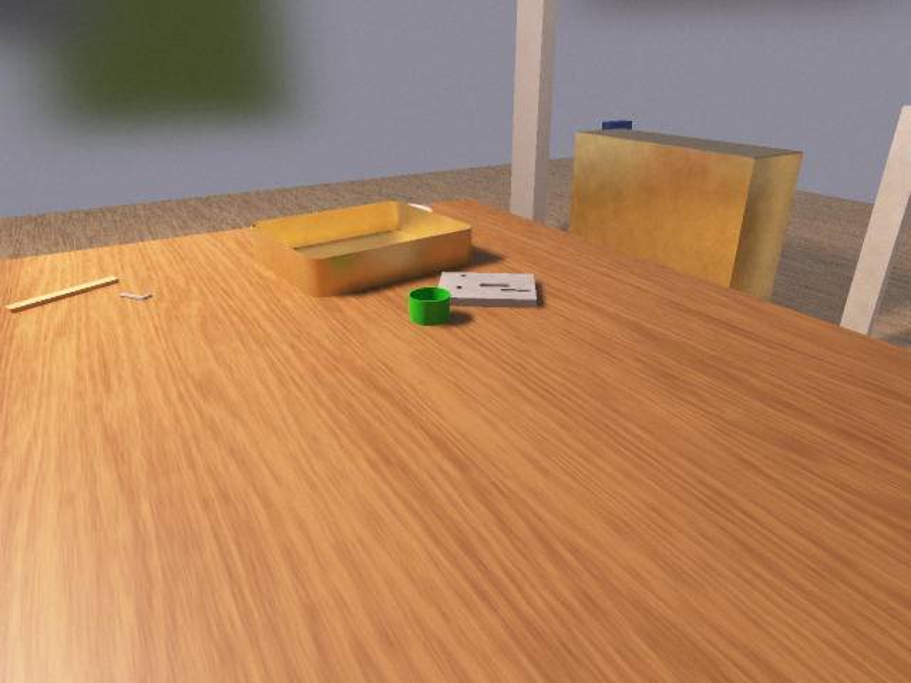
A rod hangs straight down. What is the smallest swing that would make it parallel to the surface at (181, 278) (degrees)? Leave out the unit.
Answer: 90
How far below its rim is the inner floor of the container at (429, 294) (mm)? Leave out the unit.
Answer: 32
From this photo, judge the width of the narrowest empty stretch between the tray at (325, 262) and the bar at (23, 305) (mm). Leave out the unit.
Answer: 220
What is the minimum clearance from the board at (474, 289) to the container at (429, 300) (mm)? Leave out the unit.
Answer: 19
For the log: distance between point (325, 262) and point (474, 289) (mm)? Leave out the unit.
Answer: 225
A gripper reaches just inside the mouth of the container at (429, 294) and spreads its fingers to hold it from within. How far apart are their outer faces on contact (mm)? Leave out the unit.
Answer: 54
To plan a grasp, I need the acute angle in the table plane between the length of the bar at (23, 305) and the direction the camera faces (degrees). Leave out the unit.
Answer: 34
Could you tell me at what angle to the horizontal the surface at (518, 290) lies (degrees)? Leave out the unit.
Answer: 1
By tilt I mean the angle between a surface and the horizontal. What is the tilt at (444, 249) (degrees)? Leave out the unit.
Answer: 90
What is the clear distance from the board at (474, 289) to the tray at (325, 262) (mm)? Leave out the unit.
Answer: 42
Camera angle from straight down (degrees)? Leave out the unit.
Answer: 65
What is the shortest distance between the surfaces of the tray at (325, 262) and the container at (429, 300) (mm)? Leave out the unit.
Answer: 131
